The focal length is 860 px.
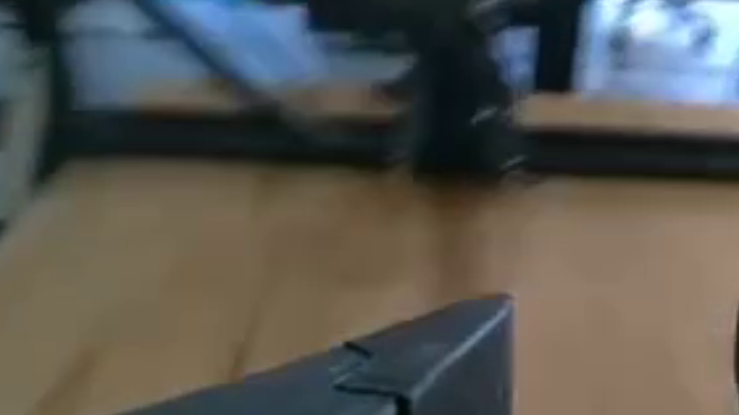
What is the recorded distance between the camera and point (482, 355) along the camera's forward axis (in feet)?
0.302

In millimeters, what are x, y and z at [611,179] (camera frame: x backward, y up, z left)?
(-813, 27, -238)

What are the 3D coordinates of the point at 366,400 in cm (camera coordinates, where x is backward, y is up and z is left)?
(-7.1, -1.6, 0.0)

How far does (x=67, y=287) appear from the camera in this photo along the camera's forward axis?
701 mm

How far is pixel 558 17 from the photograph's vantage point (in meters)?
1.082

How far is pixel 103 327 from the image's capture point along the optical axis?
0.660m

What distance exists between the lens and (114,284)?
0.701m

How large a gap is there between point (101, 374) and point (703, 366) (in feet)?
1.361

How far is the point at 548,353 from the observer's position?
60.8cm

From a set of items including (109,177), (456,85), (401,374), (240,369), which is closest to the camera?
(401,374)

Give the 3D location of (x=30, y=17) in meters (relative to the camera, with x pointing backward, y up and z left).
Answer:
(-0.788, 0.161, 0.278)

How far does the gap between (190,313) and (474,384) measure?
0.604 meters

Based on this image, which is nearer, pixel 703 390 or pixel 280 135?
pixel 703 390

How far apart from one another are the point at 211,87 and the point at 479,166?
309 mm

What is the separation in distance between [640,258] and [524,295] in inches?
4.54

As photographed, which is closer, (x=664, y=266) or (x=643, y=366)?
(x=643, y=366)

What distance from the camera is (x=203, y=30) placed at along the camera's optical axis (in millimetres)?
887

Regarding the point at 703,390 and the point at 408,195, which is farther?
the point at 408,195

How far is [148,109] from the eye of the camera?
0.909 meters

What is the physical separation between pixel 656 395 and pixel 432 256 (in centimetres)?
22.7

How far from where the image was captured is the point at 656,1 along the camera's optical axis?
3.398m

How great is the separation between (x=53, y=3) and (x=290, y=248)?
292 millimetres

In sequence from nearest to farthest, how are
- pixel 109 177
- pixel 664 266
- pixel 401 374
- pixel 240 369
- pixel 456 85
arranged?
pixel 401 374 → pixel 240 369 → pixel 664 266 → pixel 456 85 → pixel 109 177
